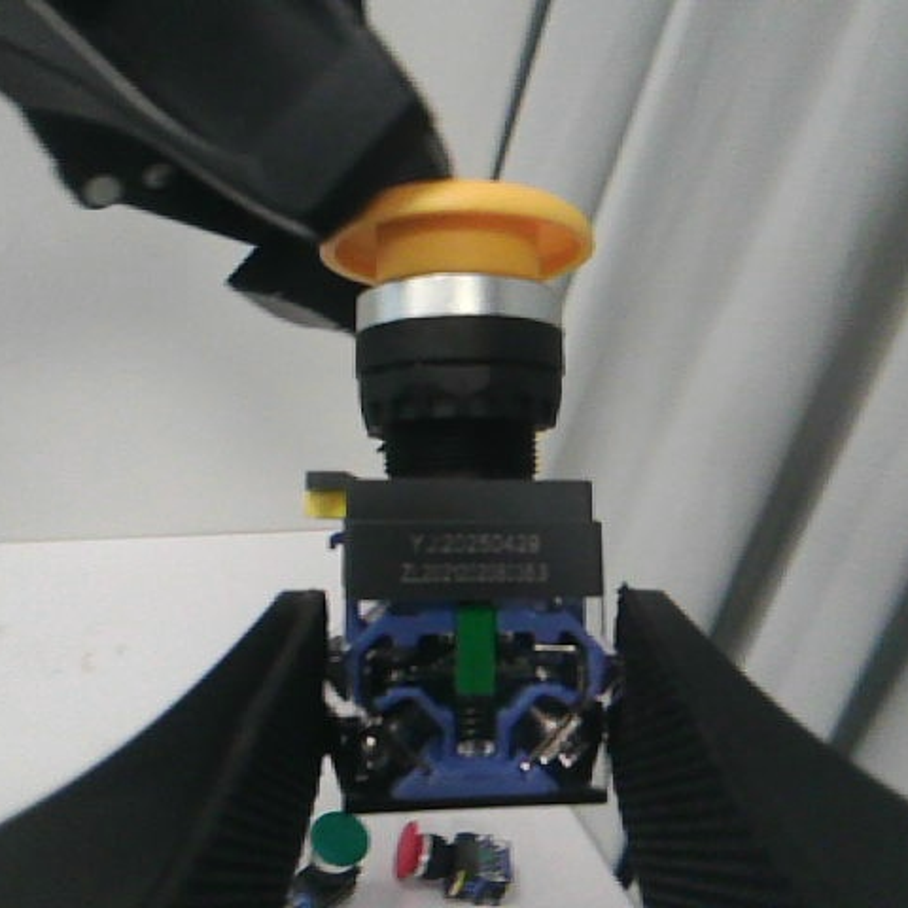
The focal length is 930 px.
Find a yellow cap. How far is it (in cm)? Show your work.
Pixel: (439, 226)
Endpoints: (337, 233), (590, 227)
Span in the image = √((590 - 337)² + (233 - 227)²) = 253 px
Physical span ≈ 3.5 cm
Depth = focal length · physical span / span in the image = 930 · 3.5 / 253 = 12.9 cm
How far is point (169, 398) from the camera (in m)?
0.824
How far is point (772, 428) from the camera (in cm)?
57.4
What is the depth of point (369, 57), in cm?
11.8
